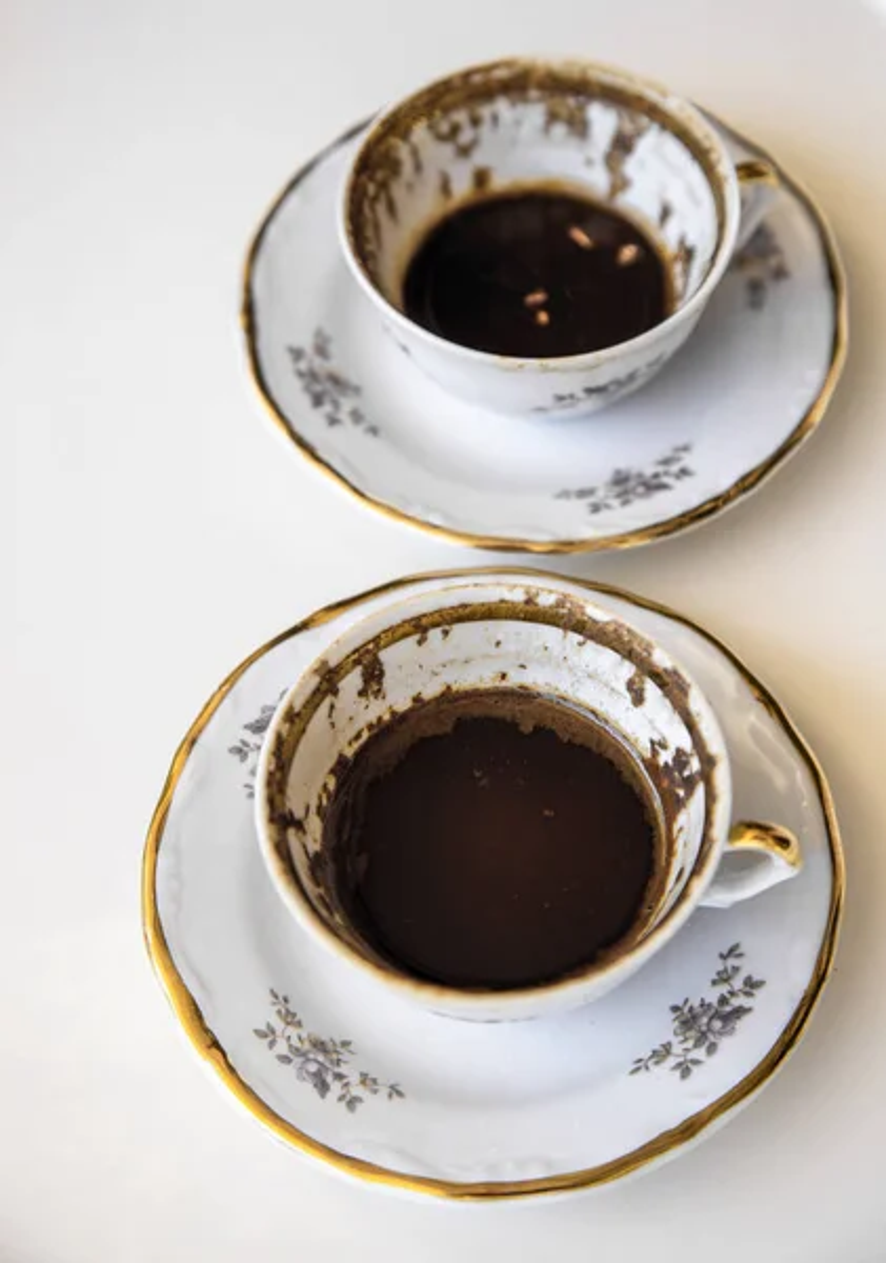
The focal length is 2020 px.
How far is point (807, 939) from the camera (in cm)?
33.3
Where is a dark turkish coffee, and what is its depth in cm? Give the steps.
Position in the image: (493, 840)
Endpoints: (325, 836), (657, 845)
Apparent size = √((657 - 325)² + (845 - 836)²) = 332 px
Actual size ≈ 5.6 cm
Distance = focal length × actual size / apparent size = 2020 × 5.6 / 332 = 34.1 cm
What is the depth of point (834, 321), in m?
0.40
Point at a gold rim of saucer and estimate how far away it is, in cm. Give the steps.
Position in the image: (438, 1186)
Endpoints: (148, 927), (830, 952)
Apparent size = √((830 - 148)² + (952 - 927)²) = 682 px
Actual size ≈ 10.9 cm
Distance = focal length × actual size / apparent size = 2020 × 10.9 / 682 = 32.3 cm
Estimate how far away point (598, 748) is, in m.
0.35
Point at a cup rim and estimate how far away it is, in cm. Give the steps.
Position in the image: (453, 994)
Endpoints: (264, 750), (714, 872)
Apparent size = √((714 - 264)² + (872 - 750)²) = 466 px
Actual size ≈ 7.1 cm
Distance = focal length × actual size / apparent size = 2020 × 7.1 / 466 = 30.8 cm
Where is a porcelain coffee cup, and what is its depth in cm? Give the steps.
Position in the image: (539, 664)
Endpoints: (270, 727), (796, 840)
Apparent size = √((796 - 270)² + (840 - 727)²) = 538 px
Actual size ≈ 8.9 cm
Distance = focal length × actual size / apparent size = 2020 × 8.9 / 538 = 33.4 cm
